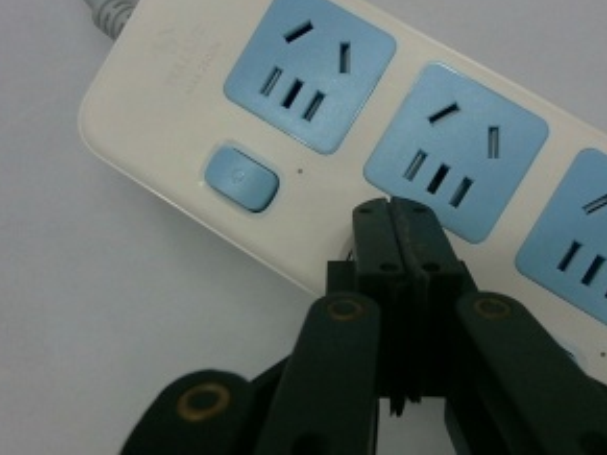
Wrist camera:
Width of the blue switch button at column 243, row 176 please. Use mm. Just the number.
10
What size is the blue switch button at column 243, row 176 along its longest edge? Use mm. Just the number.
19
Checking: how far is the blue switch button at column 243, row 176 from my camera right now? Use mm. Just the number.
113
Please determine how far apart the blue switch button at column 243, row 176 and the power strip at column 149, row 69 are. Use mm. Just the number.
39
